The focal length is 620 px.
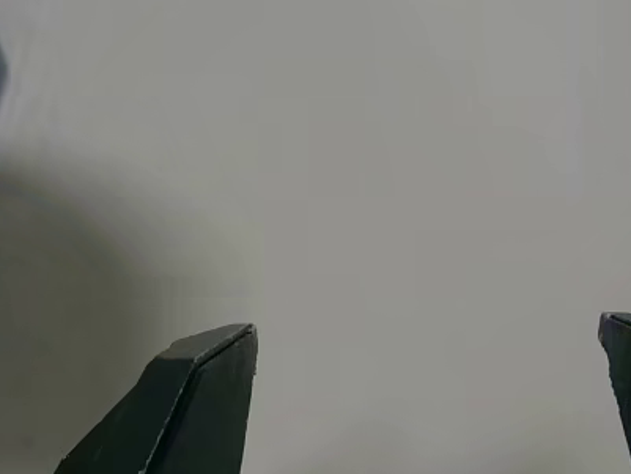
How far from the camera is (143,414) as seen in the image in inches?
2.72

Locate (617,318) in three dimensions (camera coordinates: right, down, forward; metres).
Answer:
(0.048, 0.013, 0.095)

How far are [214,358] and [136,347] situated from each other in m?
0.103

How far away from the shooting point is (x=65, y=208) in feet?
0.596

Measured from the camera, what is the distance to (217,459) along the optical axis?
0.261 feet

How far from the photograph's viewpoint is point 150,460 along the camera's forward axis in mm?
64

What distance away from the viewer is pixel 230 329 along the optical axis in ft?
0.320

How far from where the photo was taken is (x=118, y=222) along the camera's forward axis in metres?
0.187

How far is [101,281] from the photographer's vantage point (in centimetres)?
18.0

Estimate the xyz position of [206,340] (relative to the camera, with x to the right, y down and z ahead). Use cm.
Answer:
(-1.6, 1.5, 9.0)

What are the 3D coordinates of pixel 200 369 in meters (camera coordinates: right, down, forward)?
(-0.014, 0.017, 0.078)

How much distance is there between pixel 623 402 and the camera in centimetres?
9.1

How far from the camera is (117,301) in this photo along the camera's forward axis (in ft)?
0.591
